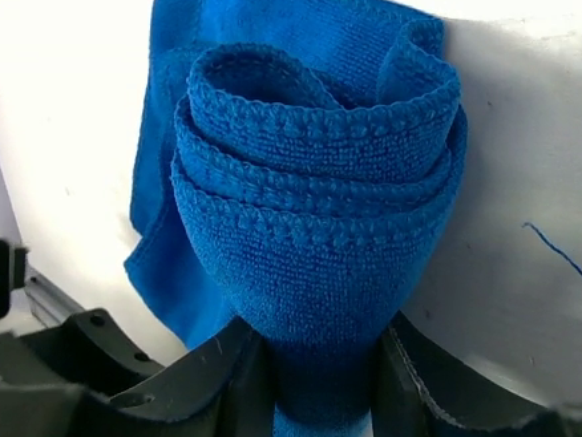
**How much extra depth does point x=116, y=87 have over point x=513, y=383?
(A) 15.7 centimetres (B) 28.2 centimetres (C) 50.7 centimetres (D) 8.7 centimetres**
A

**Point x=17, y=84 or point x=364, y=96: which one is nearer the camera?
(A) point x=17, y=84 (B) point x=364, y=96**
B

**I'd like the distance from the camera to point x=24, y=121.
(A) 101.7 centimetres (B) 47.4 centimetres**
B

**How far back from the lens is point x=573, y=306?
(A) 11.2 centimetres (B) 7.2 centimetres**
A

